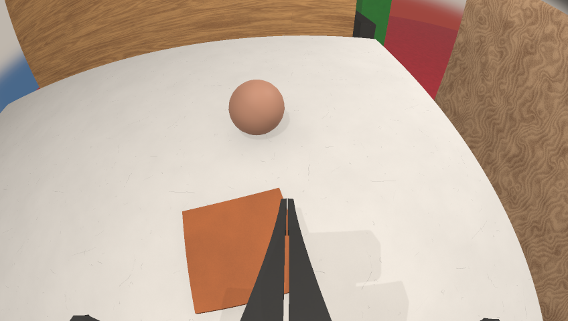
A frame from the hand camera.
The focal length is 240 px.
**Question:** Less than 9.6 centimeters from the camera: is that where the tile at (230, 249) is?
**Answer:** no

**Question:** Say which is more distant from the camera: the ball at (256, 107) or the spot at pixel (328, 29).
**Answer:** The farther one is the spot at pixel (328, 29).

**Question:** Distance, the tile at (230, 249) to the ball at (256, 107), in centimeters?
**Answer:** Looks like 12.2 centimeters.

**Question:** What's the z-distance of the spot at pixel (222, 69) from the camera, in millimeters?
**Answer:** Looks like 360 millimeters.

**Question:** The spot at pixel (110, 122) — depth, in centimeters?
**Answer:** Close to 27.8 centimeters.

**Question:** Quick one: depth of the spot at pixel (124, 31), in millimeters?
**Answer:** Close to 558 millimeters.

